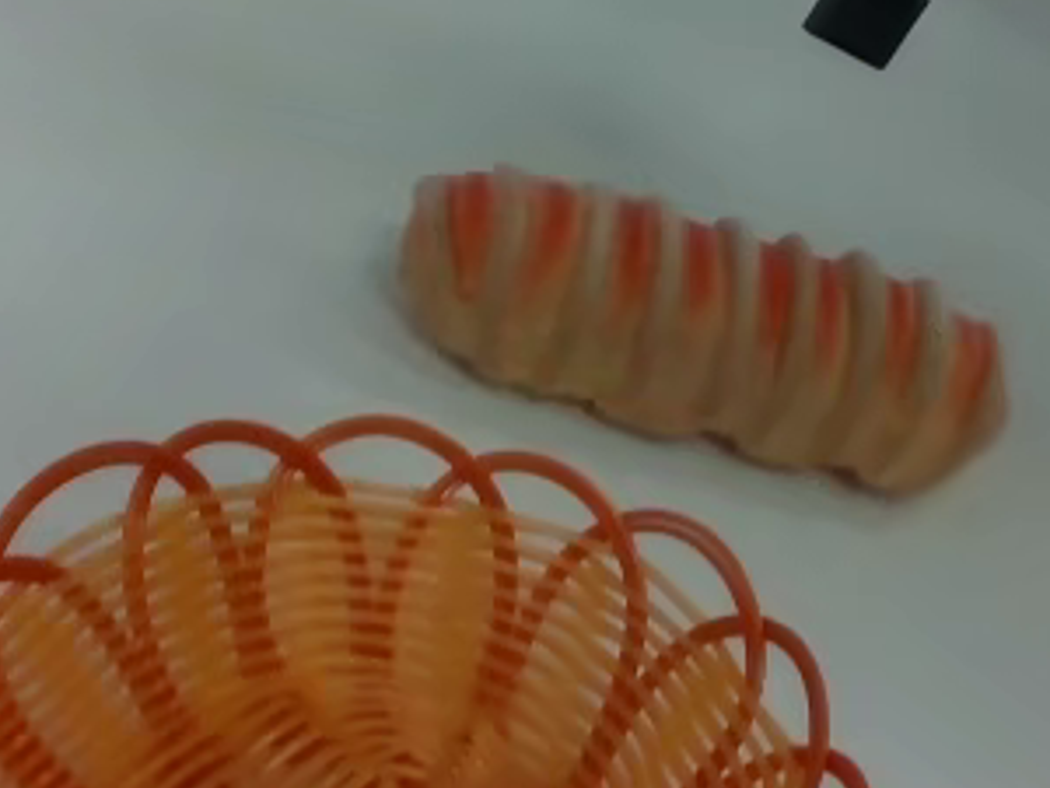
Give the depth of the bread relative to the camera. Measure in cm. Answer: 45.0 cm
how wide is the bread, more than 10 cm? Answer: No
How long is the bread, as best you can tell (cm)? Answer: 13.7 cm
